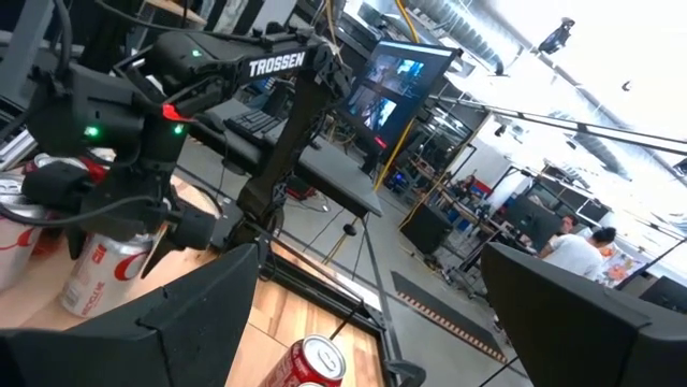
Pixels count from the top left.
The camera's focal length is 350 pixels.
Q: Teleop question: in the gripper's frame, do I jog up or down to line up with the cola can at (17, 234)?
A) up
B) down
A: B
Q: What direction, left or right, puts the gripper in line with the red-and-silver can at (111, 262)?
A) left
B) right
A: A
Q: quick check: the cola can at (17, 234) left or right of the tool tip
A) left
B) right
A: A
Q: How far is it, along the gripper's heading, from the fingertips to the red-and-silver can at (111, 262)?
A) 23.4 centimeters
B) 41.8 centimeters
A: A
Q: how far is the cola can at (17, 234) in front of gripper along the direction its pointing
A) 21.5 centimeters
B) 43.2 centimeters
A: A
